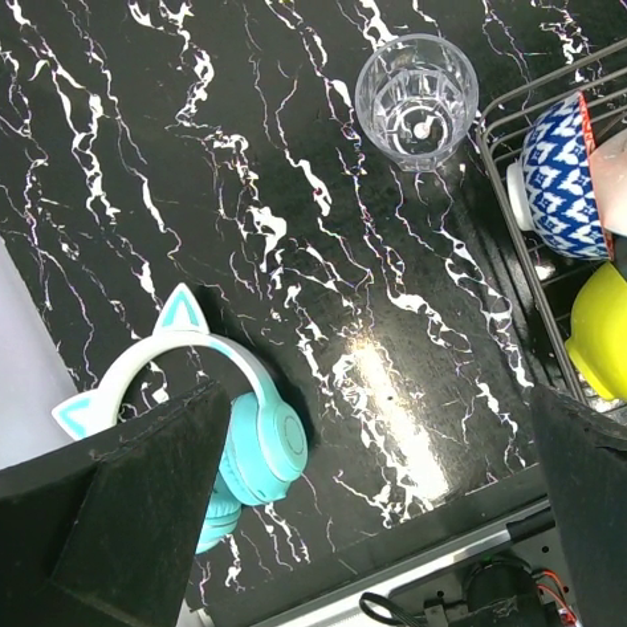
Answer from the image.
Prompt: Which side edge of the image, right or left, would the cup reach first if pushed sideways along the shortest route out?
Response: Right

Prompt: To tow the cup closer to the centre of the photo, which side of it should the rope be tied to, left or right?
Response: Left

Prompt: Starting from the middle of the photo, should the arm slide left or right to touch the small patterned bowl at 552,195?
Response: Right

